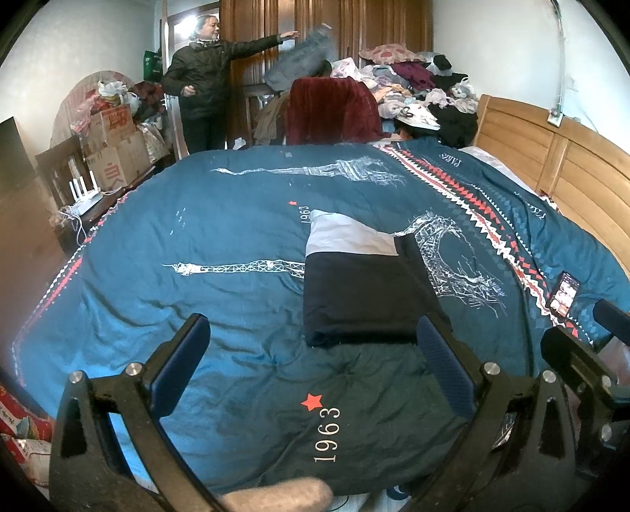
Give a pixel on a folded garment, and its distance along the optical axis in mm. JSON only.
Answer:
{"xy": [362, 292], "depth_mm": 413}

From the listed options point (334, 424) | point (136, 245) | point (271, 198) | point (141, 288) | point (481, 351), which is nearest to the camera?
point (334, 424)

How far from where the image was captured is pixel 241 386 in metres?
0.298

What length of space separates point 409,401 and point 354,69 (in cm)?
198.6

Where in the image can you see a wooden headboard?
(551, 173)

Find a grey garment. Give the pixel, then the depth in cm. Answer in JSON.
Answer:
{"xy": [303, 59], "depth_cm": 149.1}

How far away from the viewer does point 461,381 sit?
61mm

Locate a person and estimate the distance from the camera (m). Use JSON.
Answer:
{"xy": [204, 83], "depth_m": 1.107}

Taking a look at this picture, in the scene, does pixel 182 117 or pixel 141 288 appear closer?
pixel 141 288

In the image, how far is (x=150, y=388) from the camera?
5.6 centimetres

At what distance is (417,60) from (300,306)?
1975 millimetres

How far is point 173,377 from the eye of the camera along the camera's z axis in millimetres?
69

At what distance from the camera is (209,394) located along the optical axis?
281 mm

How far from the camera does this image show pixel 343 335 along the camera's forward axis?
35.5cm

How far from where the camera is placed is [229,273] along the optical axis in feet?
1.578

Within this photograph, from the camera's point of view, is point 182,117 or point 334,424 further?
point 182,117

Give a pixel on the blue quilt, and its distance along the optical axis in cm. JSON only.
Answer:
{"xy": [197, 244], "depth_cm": 54.9}

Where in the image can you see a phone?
(565, 294)

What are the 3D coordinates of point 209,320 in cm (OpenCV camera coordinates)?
(-17.6, 12.1, 38.4)

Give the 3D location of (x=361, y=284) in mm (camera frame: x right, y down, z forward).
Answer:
(93, 59, 427)

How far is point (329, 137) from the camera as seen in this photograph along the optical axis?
57.65 inches

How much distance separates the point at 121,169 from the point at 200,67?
80.2cm

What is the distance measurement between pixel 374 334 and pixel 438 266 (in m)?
0.254
